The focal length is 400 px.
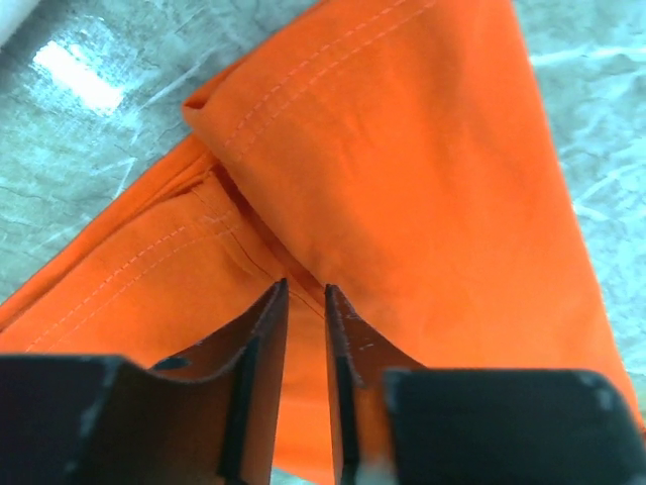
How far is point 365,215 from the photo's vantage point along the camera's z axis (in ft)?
0.516

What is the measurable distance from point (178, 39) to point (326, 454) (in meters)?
0.229

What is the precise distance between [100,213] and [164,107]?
1.69 inches

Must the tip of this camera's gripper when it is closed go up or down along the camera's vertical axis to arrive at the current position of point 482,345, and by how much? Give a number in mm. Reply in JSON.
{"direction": "down", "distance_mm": 40}

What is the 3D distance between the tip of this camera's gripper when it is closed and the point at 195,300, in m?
0.044

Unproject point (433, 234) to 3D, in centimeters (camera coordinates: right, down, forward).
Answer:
(4.9, -0.4, 17.5)

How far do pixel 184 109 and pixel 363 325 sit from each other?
0.081m

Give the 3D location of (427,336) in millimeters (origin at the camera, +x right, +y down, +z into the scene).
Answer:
(55, 48, 207)

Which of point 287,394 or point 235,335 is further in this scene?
point 287,394

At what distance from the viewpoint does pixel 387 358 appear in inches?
3.37

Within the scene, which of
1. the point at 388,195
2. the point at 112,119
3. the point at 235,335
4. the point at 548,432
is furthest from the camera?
the point at 388,195

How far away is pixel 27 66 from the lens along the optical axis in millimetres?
107

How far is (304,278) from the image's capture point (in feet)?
0.539

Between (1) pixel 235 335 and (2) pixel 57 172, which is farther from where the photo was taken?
(2) pixel 57 172

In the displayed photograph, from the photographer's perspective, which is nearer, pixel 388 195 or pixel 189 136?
pixel 189 136

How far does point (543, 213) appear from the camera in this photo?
18.5 centimetres

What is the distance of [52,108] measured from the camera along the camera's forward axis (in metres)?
0.114

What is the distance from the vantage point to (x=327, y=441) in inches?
9.15

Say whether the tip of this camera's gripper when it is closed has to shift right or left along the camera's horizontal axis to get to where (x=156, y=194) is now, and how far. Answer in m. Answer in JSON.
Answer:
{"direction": "left", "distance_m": 0.049}

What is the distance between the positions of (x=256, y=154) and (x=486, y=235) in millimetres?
115

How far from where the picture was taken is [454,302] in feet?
0.656

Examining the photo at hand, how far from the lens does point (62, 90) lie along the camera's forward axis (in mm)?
112

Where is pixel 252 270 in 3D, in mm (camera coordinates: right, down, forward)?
(-27, 10, 154)

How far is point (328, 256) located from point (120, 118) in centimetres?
8.7

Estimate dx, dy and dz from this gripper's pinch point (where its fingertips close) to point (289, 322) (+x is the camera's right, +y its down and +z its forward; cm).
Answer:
(-0.8, 1.6, 2.5)

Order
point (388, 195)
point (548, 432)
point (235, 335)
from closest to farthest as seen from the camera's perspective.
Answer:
point (548, 432) → point (235, 335) → point (388, 195)
